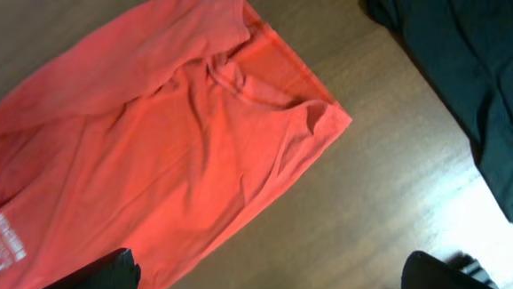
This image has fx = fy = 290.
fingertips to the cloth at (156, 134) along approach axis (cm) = 33.1
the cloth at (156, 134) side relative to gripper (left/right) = left
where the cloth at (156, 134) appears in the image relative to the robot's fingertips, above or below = above
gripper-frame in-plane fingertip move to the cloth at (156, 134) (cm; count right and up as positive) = (-16.9, -7.3)
